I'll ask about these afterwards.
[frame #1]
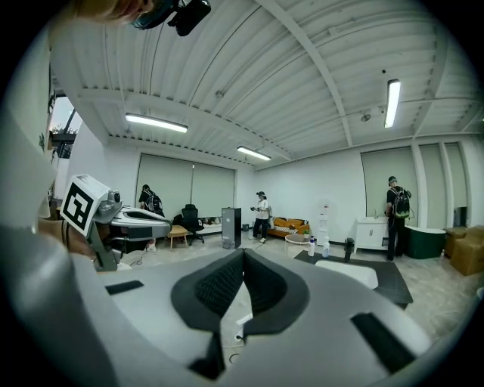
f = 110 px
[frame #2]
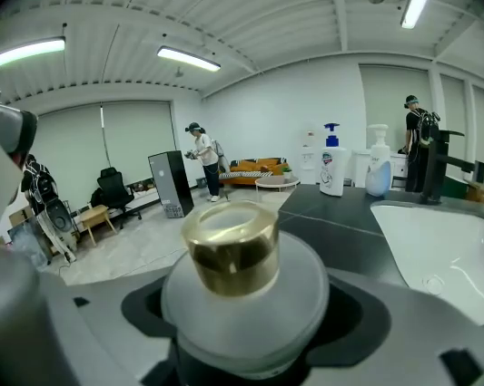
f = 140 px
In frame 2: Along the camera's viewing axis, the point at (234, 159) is 4.18 m out.
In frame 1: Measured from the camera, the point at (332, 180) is 2.98 m away.
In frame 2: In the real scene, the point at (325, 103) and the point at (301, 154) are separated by 1.22 m, point to point.
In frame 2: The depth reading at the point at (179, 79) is 2.84 m.
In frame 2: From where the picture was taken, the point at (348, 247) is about 0.15 m away.
